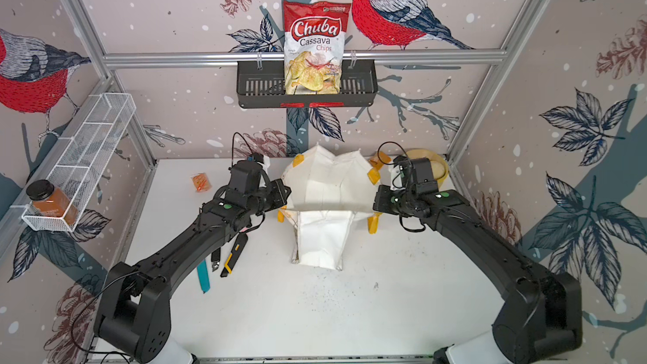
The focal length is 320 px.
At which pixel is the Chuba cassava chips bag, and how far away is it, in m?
(313, 32), 0.866 m
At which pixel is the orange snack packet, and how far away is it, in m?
(201, 183), 1.134 m
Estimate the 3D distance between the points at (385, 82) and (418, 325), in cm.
74.5
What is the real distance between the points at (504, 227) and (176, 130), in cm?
115.7
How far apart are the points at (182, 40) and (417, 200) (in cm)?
78.9
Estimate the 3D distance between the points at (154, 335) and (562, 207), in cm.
94.9
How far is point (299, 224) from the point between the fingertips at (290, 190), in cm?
11.2
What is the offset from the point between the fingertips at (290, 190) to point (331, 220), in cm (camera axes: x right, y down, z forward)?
10.2, 7.4, -6.0
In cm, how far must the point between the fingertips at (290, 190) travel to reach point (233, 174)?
23.6
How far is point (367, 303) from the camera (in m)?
0.878
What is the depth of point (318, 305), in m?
0.873
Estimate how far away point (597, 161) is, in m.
0.695
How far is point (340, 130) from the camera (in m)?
1.204
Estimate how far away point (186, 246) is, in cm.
52.4
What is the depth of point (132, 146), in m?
1.178
